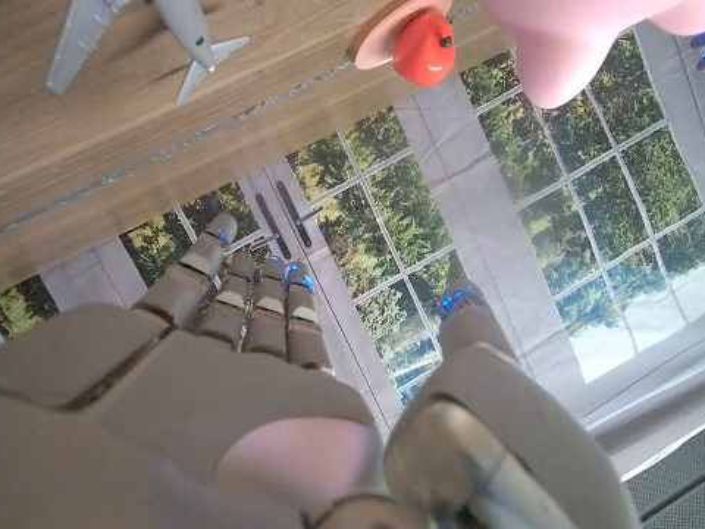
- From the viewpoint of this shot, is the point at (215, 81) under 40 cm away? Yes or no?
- yes
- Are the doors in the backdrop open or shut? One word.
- Shut
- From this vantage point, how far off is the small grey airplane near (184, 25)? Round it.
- 14 cm
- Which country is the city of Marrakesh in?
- Morocco
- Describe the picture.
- A grey robotic hand reaches toward a wooden surface holding a toy plane, a shiny round red object and something pink, with a backdrop of windowed doors and greenery behind.
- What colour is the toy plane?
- The toy plane is grey.
